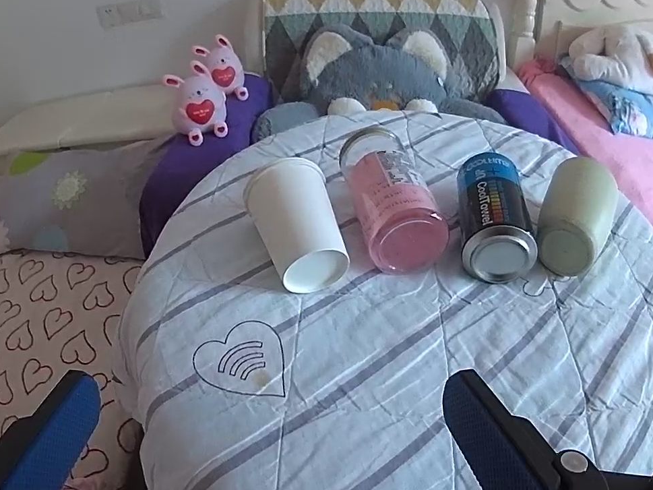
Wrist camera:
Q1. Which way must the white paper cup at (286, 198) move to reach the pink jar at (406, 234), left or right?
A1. right

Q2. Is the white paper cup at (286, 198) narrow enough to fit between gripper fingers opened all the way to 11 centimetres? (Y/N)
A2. Y

